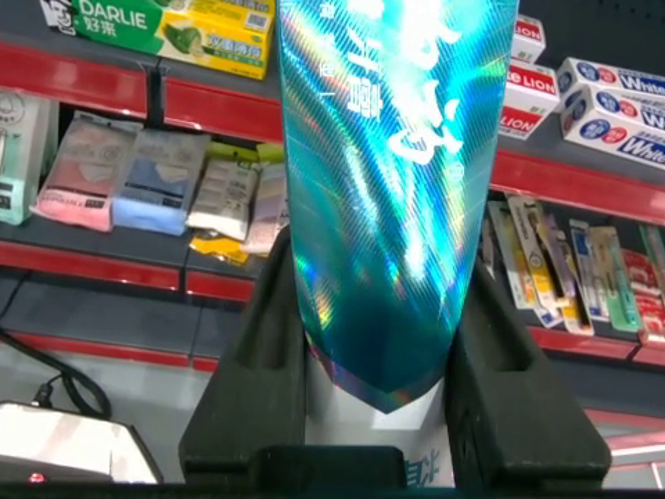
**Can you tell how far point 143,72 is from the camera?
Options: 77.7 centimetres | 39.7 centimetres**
39.7 centimetres

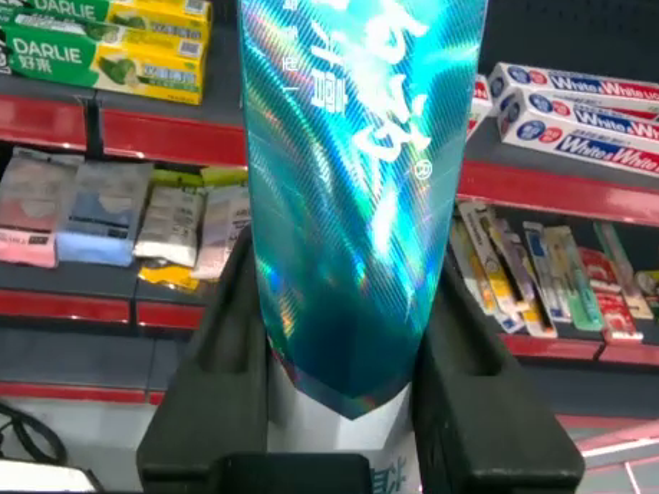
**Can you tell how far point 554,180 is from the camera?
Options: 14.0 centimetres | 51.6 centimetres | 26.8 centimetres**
51.6 centimetres

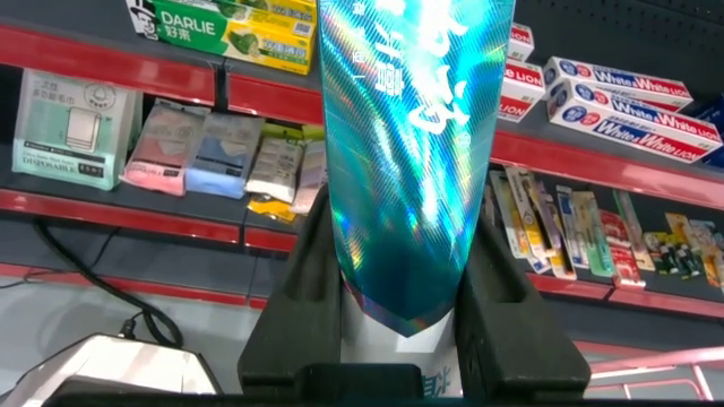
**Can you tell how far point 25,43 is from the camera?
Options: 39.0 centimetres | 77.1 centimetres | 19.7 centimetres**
39.0 centimetres

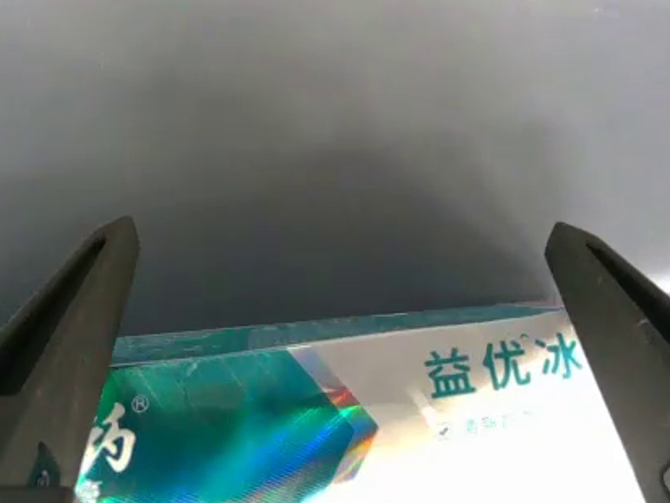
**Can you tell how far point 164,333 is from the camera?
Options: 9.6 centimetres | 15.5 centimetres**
15.5 centimetres

